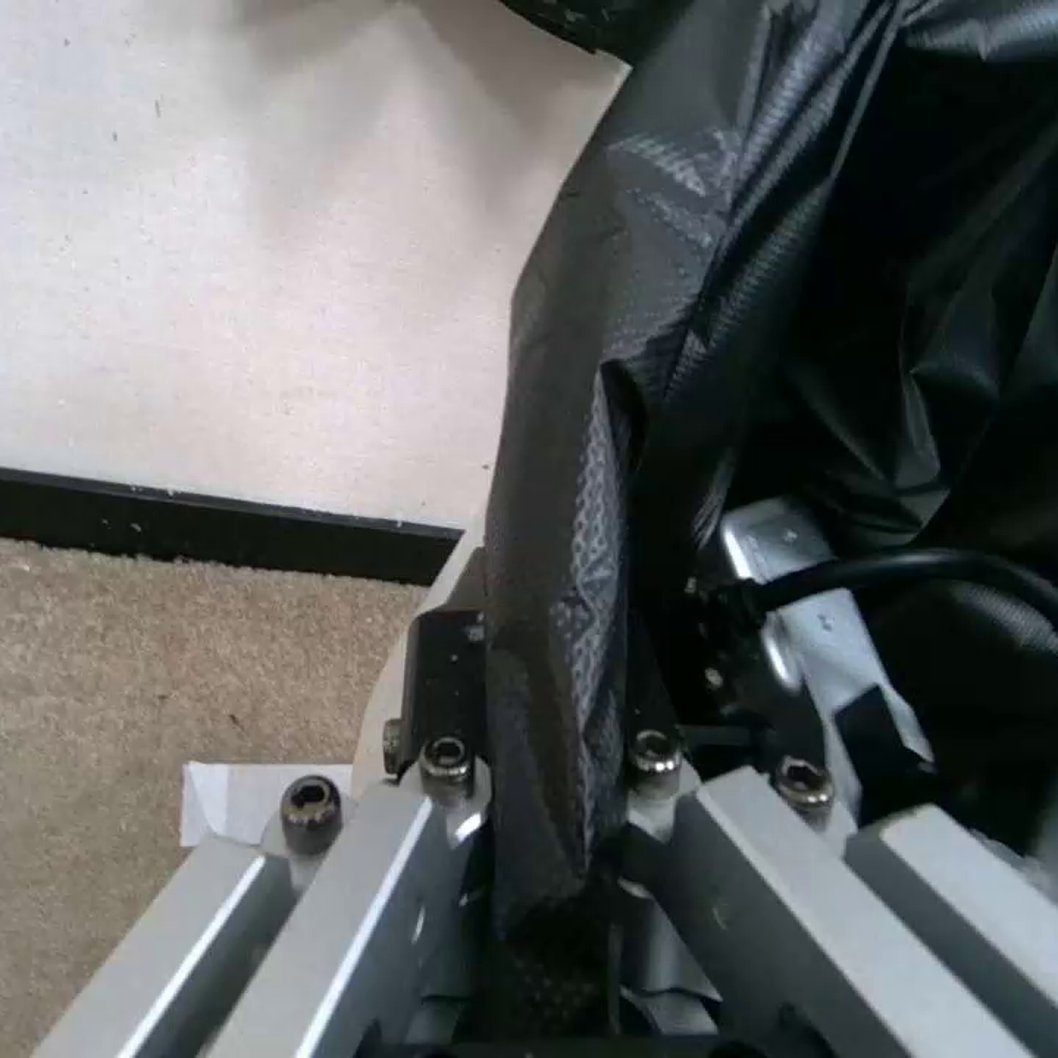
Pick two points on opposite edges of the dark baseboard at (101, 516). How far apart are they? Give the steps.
Real size ≈ 5.3 cm
Opposite edges: (97, 551), (106, 483)
Size in the image = sqrt((106 - 97)^2 + (551 - 483)^2) = 69 px
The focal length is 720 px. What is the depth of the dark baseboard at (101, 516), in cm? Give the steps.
Depth = focal length * real size / size in the image = 720 * 5.3 / 69 = 55.3 cm
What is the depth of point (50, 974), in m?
0.424
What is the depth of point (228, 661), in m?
0.587
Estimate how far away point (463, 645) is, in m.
0.128
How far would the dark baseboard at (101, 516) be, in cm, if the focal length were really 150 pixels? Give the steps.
Depth = focal length * real size / size in the image = 150 * 5.3 / 69 = 11.5 cm
